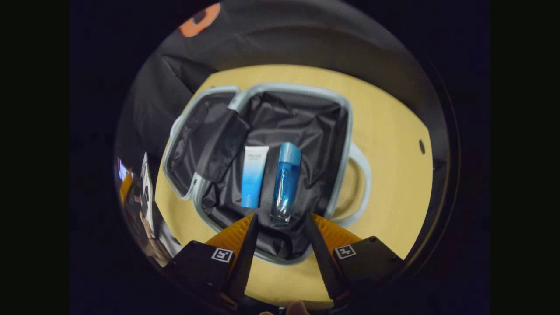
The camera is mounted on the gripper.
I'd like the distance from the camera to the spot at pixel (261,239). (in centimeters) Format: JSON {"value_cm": 18.8}
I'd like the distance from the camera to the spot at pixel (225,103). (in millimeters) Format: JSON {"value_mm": 338}
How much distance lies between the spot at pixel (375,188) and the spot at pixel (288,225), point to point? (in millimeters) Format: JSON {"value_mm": 184}
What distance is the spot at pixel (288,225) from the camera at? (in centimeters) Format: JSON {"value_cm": 21.7}
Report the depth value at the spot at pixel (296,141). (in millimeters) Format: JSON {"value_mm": 271}
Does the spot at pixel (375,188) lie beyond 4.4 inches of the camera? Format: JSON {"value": true}
